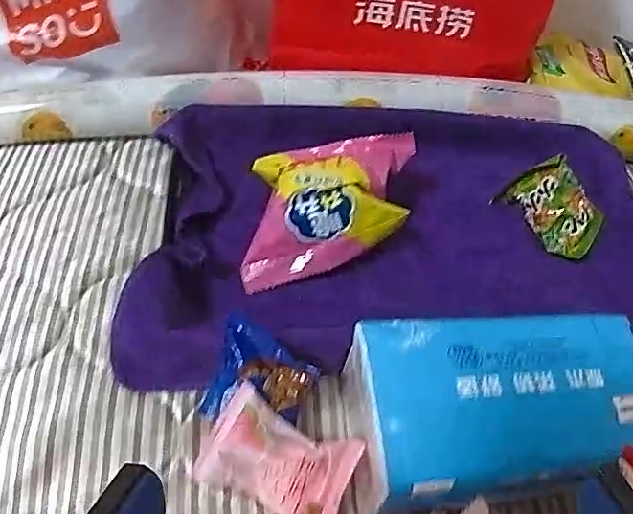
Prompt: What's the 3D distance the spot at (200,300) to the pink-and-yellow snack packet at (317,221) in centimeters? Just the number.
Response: 8.1

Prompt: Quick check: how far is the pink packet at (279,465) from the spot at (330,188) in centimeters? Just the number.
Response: 15.9

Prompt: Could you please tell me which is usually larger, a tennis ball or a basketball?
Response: A basketball is usually larger than a tennis ball.

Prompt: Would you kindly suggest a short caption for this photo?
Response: Colourful packets on and around a cloth

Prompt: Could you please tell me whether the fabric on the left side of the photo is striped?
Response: Yes, the fabric on the left is striped.

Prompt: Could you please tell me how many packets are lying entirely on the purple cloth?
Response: Two packets

